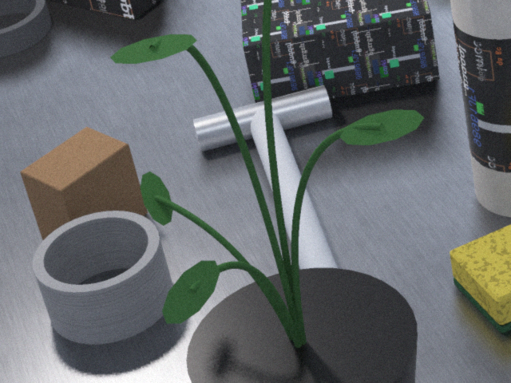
Query: What's the actual width across the roll of tape at (x=93, y=256), in inches?
Result: about 3.5 inches
Query: I'd like the distance from the camera to the roll of tape at (x=93, y=256). (in inches)
Result: about 45.6 inches
